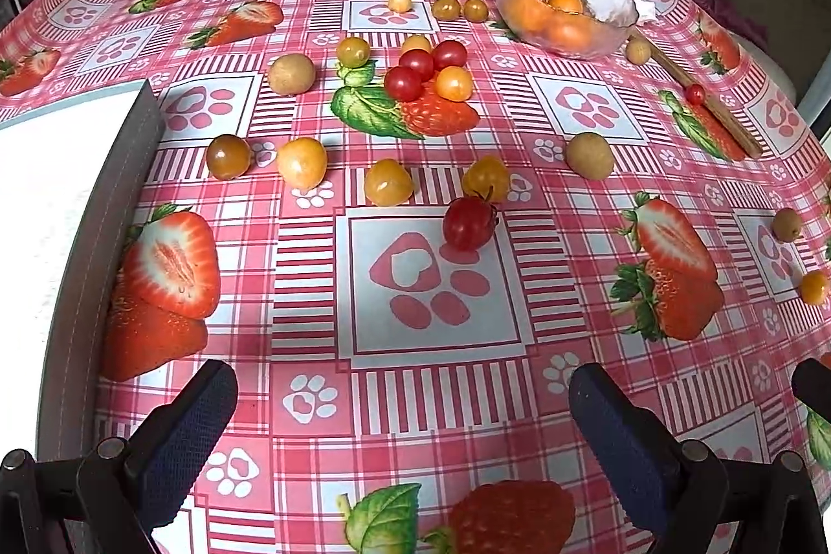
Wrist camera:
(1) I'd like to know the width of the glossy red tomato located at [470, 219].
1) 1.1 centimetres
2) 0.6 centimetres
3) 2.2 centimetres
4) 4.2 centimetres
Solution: 3
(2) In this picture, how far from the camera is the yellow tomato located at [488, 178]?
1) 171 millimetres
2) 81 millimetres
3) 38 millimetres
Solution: 1
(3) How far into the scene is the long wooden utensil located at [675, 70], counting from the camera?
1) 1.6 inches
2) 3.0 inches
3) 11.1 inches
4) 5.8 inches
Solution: 3
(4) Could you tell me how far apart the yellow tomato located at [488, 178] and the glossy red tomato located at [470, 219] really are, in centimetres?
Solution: 2.6 centimetres
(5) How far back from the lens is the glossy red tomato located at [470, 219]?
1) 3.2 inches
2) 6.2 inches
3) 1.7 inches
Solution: 2
